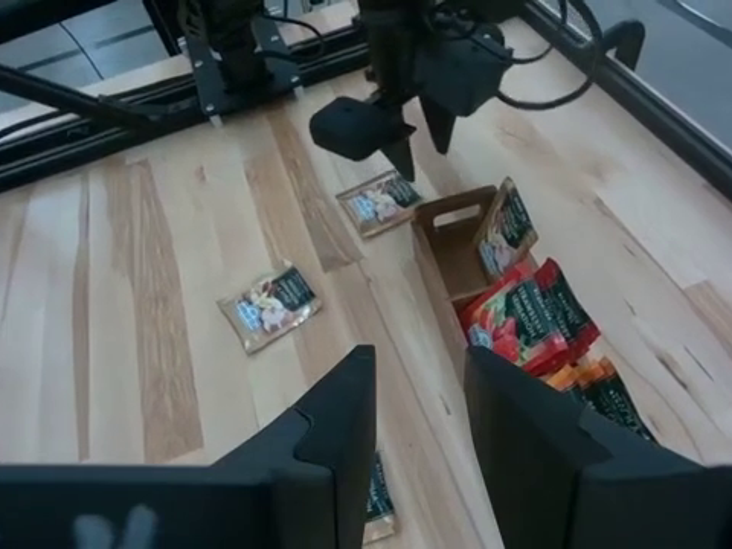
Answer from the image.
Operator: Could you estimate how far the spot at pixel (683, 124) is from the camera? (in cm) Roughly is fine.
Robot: 47 centimeters
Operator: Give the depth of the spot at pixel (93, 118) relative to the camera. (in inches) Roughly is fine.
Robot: 23 inches
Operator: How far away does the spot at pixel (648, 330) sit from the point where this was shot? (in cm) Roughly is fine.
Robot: 37 centimeters
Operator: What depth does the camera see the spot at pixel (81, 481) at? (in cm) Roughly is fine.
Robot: 4 centimeters
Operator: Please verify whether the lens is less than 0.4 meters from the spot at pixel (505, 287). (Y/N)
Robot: Y
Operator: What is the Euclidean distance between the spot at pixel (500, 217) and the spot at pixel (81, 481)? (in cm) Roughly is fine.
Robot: 38 centimeters
